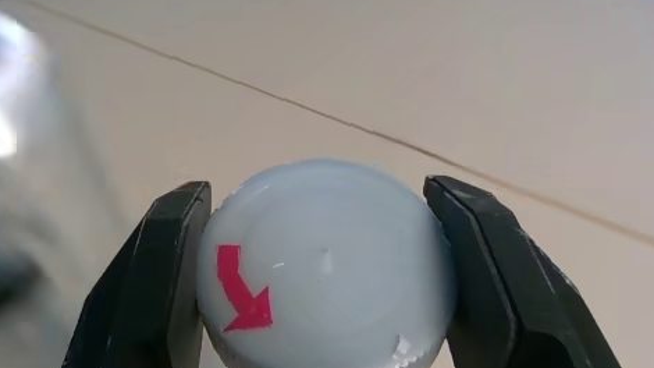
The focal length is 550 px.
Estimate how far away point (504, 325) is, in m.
0.082
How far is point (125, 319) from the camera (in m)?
0.079
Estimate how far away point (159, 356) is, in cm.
7.8
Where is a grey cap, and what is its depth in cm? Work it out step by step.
Location: (324, 278)
Edges: (198, 277), (455, 293)
Apparent span = sqrt((455 - 198)^2 + (293 - 277)^2) = 257 px
Actual span: about 4.8 cm
Distance from the camera = focal length * actual span / apparent span = 550 * 4.8 / 257 = 10.3 cm
